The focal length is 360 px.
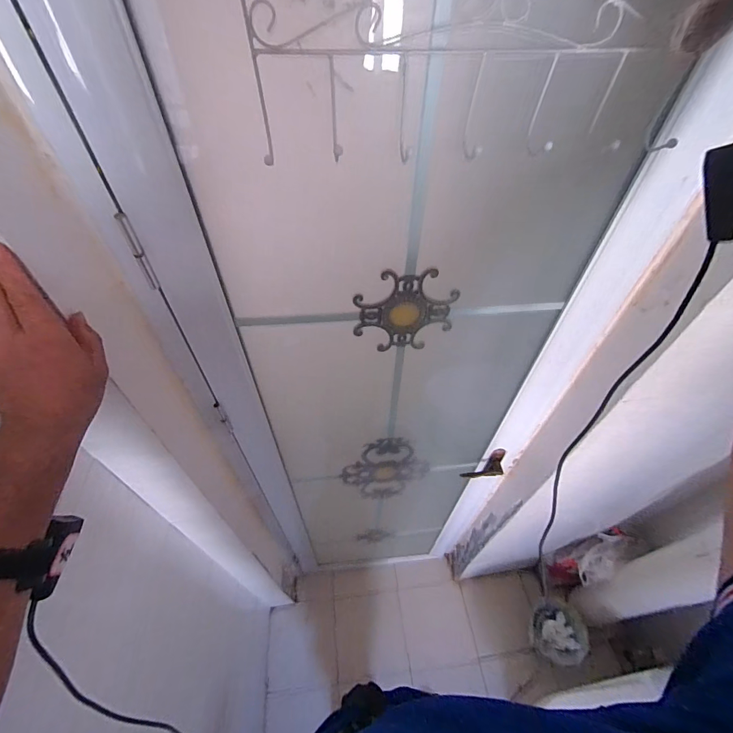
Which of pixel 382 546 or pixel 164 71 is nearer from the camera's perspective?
pixel 164 71

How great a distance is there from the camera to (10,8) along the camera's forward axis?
0.921 feet

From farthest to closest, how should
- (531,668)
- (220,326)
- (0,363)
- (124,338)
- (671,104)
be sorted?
(531,668) > (220,326) > (124,338) > (671,104) > (0,363)

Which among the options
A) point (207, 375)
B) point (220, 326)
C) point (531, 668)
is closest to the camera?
point (220, 326)

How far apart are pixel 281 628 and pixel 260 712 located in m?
0.285

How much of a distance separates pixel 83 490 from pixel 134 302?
30.4cm

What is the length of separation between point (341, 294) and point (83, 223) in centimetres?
31.2

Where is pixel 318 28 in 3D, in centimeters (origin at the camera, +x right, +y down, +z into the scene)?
(-4.2, -29.3, 31.3)

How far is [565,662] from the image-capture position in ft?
4.824

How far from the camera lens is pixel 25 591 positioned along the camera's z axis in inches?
11.95

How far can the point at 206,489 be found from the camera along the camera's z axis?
825 millimetres

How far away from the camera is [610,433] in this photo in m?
1.381

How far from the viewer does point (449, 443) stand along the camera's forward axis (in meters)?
0.942

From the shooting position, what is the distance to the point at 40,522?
12.50 inches

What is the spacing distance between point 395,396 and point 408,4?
22.44 inches

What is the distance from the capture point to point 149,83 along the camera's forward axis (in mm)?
332

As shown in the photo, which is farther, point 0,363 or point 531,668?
point 531,668

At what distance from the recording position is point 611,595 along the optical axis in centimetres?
140.8

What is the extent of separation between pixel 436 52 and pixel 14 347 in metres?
0.467

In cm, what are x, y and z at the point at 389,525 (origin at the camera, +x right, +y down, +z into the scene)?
(11.9, 80.7, 183.0)

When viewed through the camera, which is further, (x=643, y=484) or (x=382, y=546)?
(x=382, y=546)

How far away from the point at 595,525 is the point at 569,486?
6.69 inches

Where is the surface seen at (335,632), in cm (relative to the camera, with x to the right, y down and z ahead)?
(-14.5, 122.6, 166.7)
